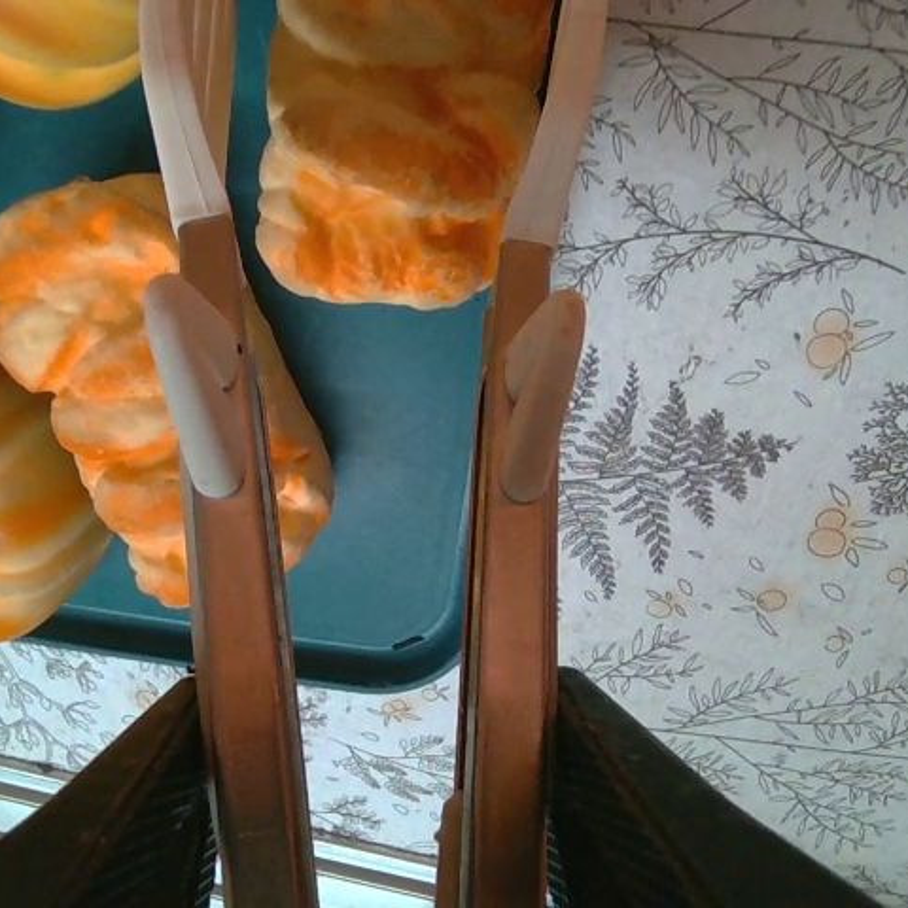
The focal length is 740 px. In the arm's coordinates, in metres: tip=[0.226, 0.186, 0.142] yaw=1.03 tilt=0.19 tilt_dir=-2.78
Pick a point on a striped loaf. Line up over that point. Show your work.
Striped loaf: pixel (390, 159)
Where the gripper would land: (438, 418)
Offset right in the image ≈ -0.008 m
Offset up in the image ≈ 0.069 m
Image right, in the arm's axes = (cos(yaw), sin(yaw)) = (cos(1.03), sin(1.03)) = (0.515, 0.857)
Image up, in the arm's axes = (-sin(yaw), cos(yaw)) = (-0.857, 0.515)
Move = offset right × image right + offset up × image up = -0.008 × (0.515, 0.857) + 0.069 × (-0.857, 0.515) = (-0.063, 0.029) m
Goal = tip + move = (0.226, 0.186) + (-0.063, 0.029) = (0.163, 0.215) m
Length of the move = √((-0.063)² + 0.029²) = 0.069 m
Lined up before moving (within 0.02 m)? 0.069 ≥ 0.02, so no
